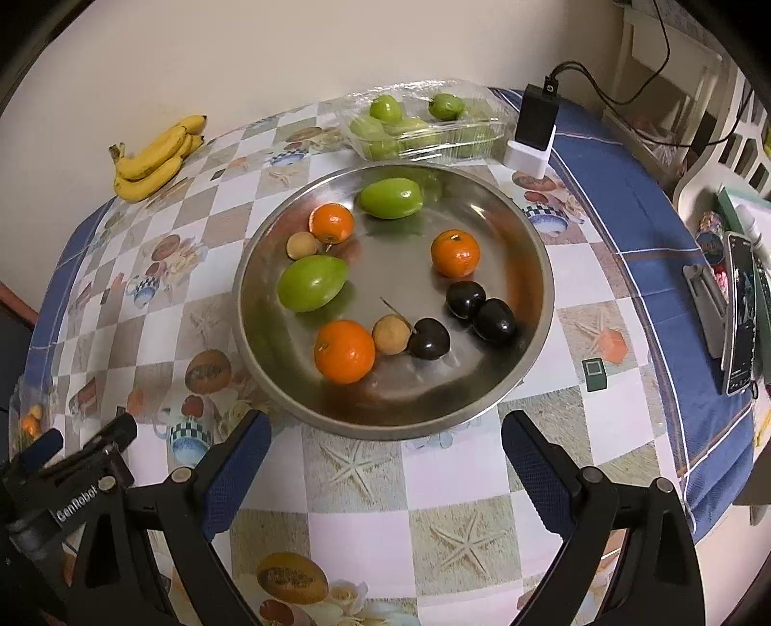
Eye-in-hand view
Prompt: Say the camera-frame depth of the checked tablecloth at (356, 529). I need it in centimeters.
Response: ~16.0 cm.

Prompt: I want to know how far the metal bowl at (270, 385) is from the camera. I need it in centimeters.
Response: ~17.2 cm.

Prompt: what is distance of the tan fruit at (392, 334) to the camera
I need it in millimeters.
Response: ~190 mm.

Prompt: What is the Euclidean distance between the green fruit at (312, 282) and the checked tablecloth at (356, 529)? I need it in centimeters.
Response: ~17.1 cm.

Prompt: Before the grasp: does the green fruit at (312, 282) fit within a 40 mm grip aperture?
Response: No.

